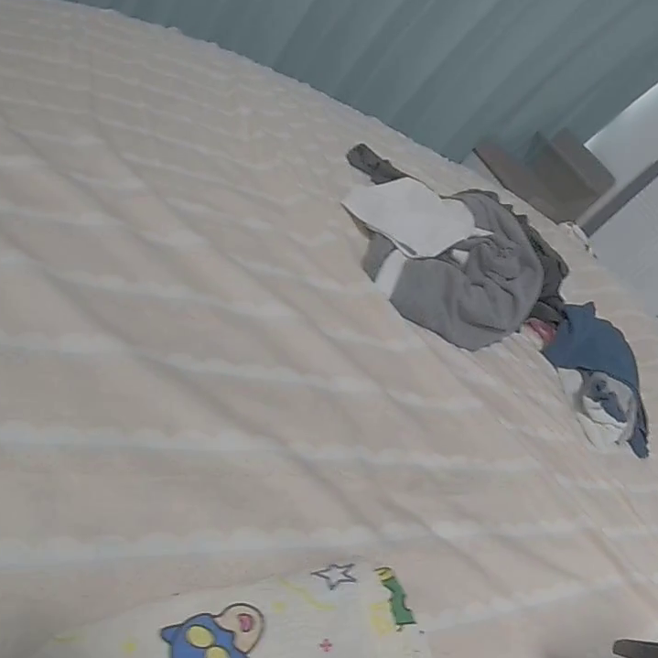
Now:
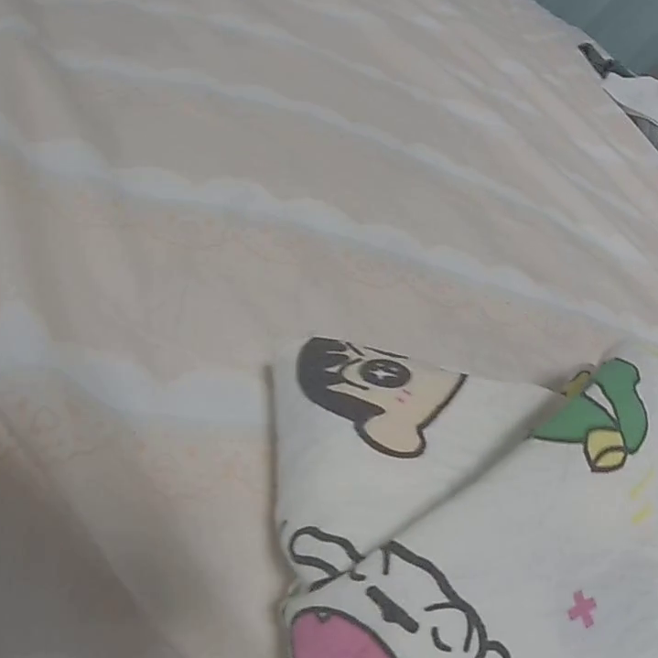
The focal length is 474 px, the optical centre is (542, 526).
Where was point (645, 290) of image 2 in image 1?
[246, 486]
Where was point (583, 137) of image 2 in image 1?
[248, 302]
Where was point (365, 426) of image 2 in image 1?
out of view
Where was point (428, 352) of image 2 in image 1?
out of view
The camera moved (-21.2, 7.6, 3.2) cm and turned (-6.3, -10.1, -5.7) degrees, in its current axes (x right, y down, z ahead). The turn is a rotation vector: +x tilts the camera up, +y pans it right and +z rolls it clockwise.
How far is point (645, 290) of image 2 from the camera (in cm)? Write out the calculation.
In image 1: (246, 486)
Lens distortion: too large to triangulate
Estimated depth ≈ 28.8 cm
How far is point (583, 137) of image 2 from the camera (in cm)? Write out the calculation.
In image 1: (248, 302)
Lens distortion: too large to triangulate
Estimated depth ≈ 34.2 cm
